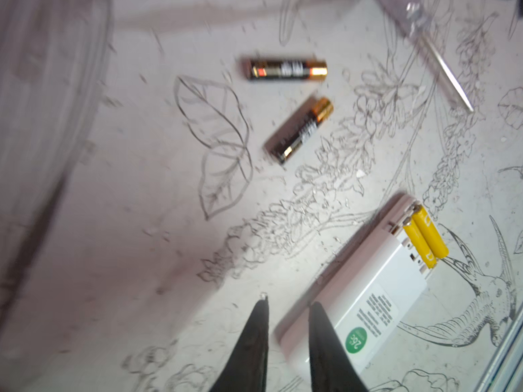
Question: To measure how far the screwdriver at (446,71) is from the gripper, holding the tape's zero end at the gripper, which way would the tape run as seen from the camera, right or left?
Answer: right

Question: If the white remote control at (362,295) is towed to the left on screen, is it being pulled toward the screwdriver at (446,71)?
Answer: no

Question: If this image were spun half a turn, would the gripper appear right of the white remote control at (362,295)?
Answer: yes

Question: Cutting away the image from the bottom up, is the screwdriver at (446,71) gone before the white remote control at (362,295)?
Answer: no

